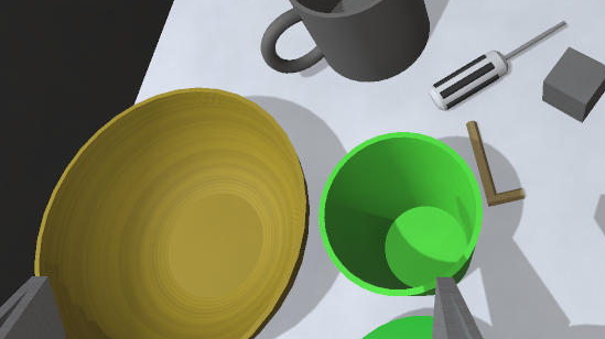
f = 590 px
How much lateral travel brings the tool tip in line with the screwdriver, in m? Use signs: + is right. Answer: 0.101
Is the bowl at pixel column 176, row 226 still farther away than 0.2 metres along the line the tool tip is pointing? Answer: yes
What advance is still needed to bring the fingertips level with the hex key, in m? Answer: 0.242
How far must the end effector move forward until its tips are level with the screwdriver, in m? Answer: 0.284
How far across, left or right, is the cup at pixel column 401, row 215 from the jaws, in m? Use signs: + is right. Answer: 0.050
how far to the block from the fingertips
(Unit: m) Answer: 0.309
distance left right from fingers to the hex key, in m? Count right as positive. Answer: 0.104
